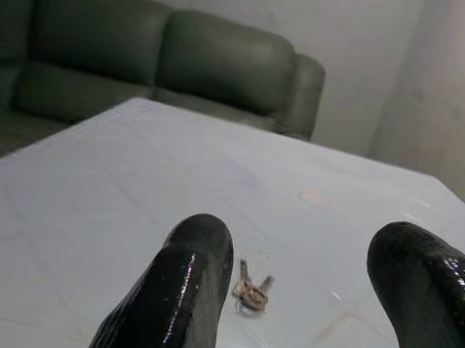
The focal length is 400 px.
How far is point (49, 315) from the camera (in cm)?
25.6
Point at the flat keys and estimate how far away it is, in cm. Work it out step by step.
Position in the image: (251, 291)
Endpoints: (237, 283), (267, 291)
Apparent span = sqrt((267 - 237)^2 + (291 - 283)^2) = 31 px
Actual span ≈ 2.7 cm
Distance = focal length * actual span / apparent span = 400 * 2.7 / 31 = 34.8 cm
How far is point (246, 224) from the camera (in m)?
0.463
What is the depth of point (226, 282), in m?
0.100
